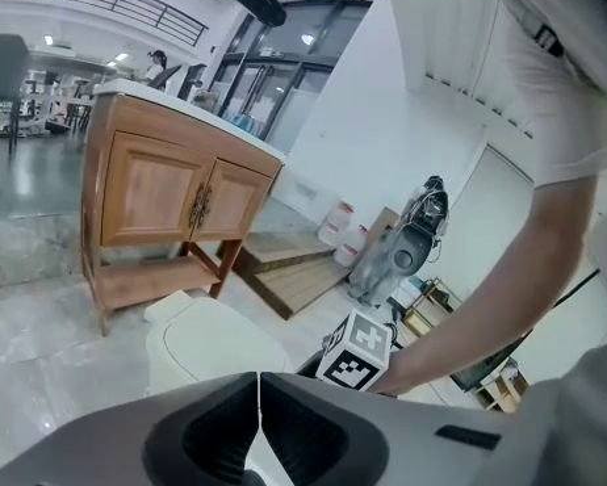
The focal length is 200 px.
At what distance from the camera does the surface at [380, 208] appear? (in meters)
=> 2.68 m
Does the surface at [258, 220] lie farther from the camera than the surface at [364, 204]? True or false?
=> false
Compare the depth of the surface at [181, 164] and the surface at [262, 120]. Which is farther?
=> the surface at [262, 120]
